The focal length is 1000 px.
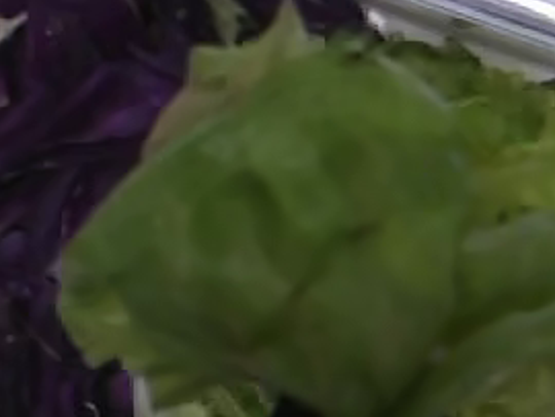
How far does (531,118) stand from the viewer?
0.680ft

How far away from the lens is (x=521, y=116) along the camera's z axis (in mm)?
208

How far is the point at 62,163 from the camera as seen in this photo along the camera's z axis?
21.1cm

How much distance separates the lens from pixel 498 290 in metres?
0.10

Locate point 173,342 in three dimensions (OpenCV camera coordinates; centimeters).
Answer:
(-1.0, 1.4, 10.4)

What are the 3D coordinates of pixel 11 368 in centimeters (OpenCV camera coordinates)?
(-6.0, 3.6, 23.6)

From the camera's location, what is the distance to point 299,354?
0.323 ft

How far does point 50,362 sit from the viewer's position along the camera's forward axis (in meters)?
0.23

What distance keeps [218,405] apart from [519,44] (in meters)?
0.10

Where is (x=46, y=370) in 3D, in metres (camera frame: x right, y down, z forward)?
(-0.052, 0.037, 0.237)

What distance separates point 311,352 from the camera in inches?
3.86

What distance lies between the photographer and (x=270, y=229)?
0.10 meters

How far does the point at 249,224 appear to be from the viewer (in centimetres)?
9.8

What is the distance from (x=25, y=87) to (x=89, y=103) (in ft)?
0.08
